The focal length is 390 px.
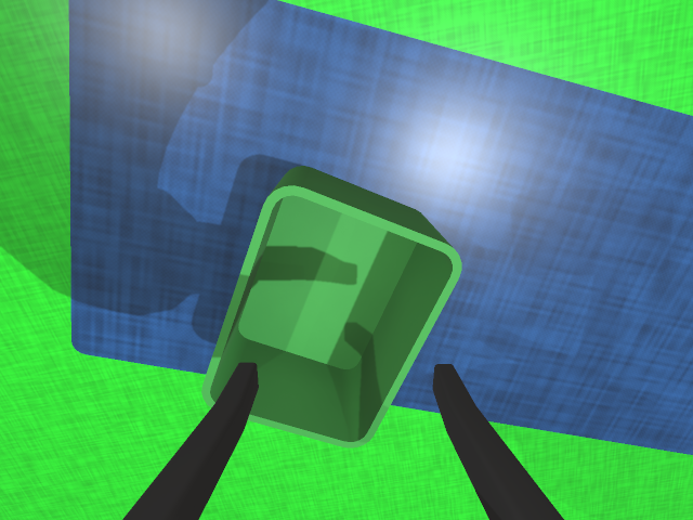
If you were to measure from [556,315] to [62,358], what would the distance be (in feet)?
1.123

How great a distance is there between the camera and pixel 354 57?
8.26 inches

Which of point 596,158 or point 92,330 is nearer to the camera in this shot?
point 596,158

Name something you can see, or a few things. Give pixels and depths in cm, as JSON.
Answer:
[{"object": "bin", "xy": [331, 307], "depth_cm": 25.8}]

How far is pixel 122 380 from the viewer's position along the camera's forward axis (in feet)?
0.909

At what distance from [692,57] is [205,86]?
0.886 ft

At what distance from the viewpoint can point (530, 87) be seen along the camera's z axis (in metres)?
0.218

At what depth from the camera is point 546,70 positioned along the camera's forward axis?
0.217m

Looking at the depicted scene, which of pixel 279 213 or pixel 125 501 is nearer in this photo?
pixel 279 213

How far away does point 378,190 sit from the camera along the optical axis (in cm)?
23.5

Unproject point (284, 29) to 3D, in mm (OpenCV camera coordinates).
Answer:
(-33, -120, 204)

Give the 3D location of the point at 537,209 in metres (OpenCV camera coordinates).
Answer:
(0.119, -0.031, 0.243)

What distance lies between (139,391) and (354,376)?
0.156m

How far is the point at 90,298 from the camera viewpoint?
0.253 metres

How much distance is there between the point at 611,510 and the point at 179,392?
380mm

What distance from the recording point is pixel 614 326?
27.5 cm

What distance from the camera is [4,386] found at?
27.5 centimetres

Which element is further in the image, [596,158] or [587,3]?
[596,158]
